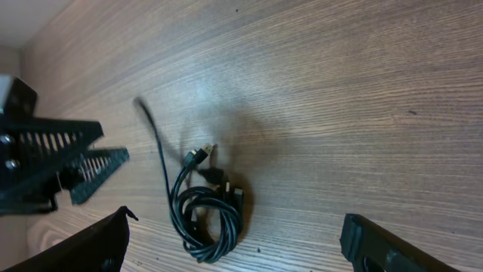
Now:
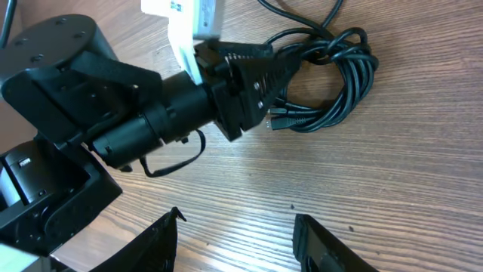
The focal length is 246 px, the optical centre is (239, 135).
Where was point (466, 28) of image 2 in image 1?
[392, 89]
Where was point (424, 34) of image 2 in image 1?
[360, 92]
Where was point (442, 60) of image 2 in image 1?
[376, 115]
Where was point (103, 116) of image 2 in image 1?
moved
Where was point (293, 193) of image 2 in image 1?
[258, 236]
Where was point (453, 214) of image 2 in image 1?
hidden
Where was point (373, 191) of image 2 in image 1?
[328, 236]
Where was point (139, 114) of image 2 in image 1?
moved
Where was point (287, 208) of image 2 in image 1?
[254, 251]
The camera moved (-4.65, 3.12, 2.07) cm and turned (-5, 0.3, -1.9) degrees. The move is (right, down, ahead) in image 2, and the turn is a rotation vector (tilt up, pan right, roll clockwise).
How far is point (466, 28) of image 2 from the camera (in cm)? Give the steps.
In image 1: (392, 89)
Lens distortion: small
Corrected for the turn = (392, 89) rotated by (5, -0.3, 1.9) degrees = (395, 72)
Parallax in x = 395 - 466 = -71 px
Pixels from centre = 395 - 239 = 156 px
Depth = (focal length × move right - pixels from centre × move ahead) / parallax = (246 × (-4.65) - 156 × 2.07) / (-71) = (-1143.9 - 322.92) / (-71) = -1466.82 / (-71) = 20.7 cm
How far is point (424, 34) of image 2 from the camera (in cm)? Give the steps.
In image 1: (360, 92)
Lens distortion: small
Corrected for the turn = (360, 92) rotated by (5, -0.3, 1.9) degrees = (362, 74)
Parallax in x = 362 - 424 = -62 px
Pixels from centre = 362 - 239 = 123 px
Depth = (focal length × move right - pixels from centre × move ahead) / parallax = (246 × (-4.65) - 123 × 2.07) / (-62) = (-1143.9 - 254.61) / (-62) = -1398.51 / (-62) = 22.6 cm
